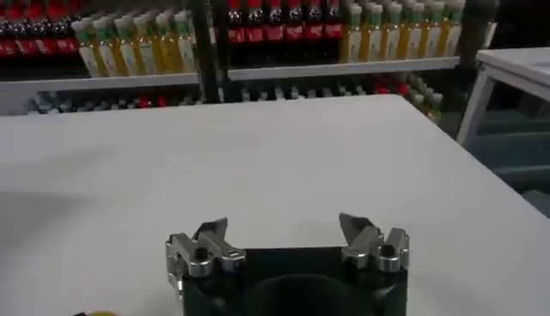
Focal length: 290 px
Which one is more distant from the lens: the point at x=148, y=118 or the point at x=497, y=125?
point at x=497, y=125
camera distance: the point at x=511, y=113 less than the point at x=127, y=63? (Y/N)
N
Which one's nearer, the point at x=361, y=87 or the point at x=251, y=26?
point at x=251, y=26
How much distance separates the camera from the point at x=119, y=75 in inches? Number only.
42.9
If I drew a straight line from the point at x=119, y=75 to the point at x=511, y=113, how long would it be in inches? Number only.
98.2
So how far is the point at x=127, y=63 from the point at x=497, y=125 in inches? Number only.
90.0
